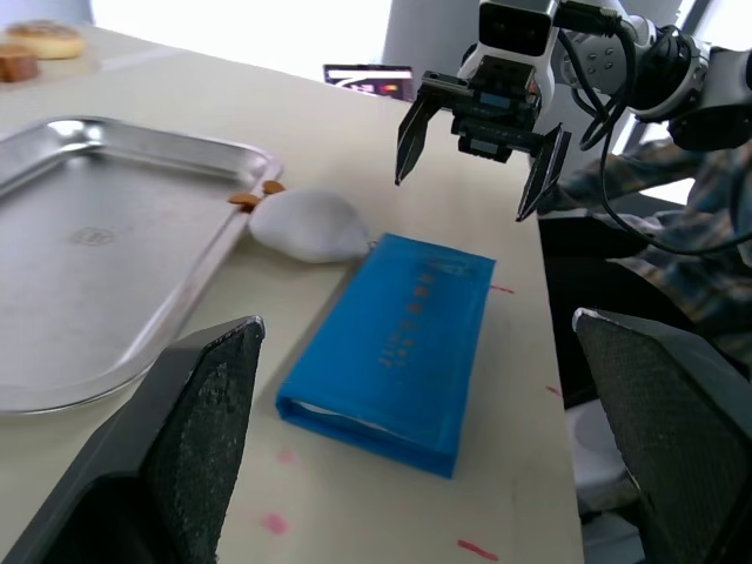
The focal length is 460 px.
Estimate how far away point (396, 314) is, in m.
0.27
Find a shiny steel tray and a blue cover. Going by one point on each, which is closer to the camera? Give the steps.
Shiny steel tray: at (119, 222), depth ≈ 33.2 cm
Blue cover: at (380, 381), depth ≈ 22.1 cm
Compare the depths: 22.1 < 33.2
Closer to the camera: blue cover
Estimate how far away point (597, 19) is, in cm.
29.0
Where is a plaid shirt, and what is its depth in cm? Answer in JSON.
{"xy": [709, 287], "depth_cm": 84.4}
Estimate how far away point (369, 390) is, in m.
0.22
